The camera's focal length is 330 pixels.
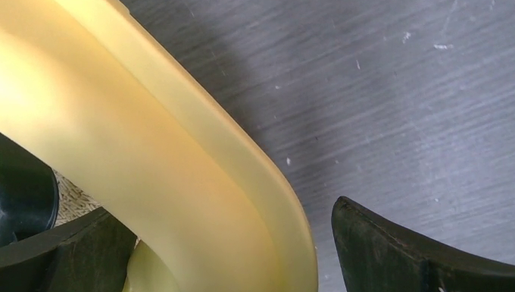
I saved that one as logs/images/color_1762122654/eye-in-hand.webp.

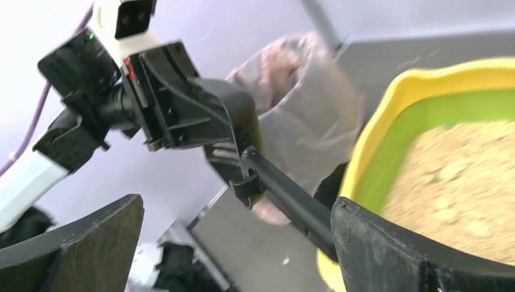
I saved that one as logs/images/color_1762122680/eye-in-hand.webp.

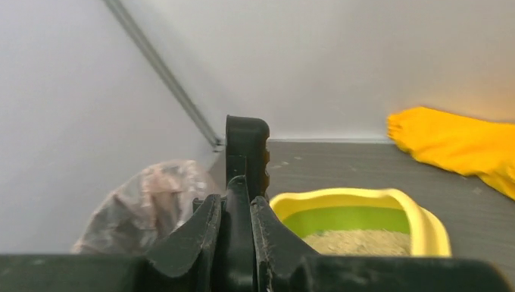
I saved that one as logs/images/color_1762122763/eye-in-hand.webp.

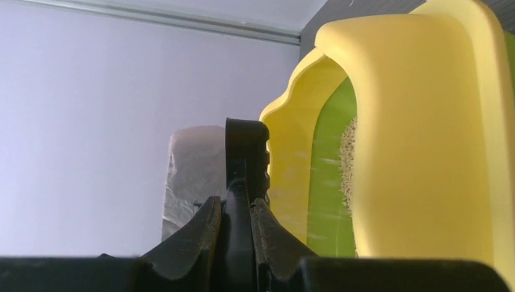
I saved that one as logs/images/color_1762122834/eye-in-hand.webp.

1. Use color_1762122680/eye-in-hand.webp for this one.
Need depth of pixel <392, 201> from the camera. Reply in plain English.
Pixel <392, 201> is at a depth of 532 mm.
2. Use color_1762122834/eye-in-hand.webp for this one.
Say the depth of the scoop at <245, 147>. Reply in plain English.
The distance from the camera to the scoop at <245, 147> comes out to 193 mm.
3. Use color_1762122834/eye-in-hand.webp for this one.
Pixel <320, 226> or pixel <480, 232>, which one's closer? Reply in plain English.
Weighing pixel <480, 232> against pixel <320, 226> for camera distance, the nearer is pixel <480, 232>.
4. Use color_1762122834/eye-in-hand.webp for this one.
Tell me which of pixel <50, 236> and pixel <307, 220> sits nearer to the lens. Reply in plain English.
Between pixel <50, 236> and pixel <307, 220>, the one closer to the camera is pixel <307, 220>.
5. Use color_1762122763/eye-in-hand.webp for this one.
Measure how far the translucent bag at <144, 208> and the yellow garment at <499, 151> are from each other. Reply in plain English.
A string stretched from the translucent bag at <144, 208> to the yellow garment at <499, 151> would measure 599 mm.
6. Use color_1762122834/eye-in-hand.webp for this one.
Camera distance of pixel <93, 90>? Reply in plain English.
The image puts pixel <93, 90> at a depth of 827 mm.
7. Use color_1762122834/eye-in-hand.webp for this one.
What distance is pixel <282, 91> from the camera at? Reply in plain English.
The camera is separated from pixel <282, 91> by 920 mm.
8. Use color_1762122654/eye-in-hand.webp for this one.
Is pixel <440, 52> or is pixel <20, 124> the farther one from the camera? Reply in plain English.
From the camera's viewpoint, the farther of pixel <440, 52> and pixel <20, 124> is pixel <440, 52>.
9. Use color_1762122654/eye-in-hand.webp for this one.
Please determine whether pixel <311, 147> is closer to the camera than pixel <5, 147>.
No.
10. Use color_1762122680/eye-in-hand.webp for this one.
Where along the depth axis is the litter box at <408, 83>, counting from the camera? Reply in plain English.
Seen from the camera, the litter box at <408, 83> lies at a depth of 501 mm.
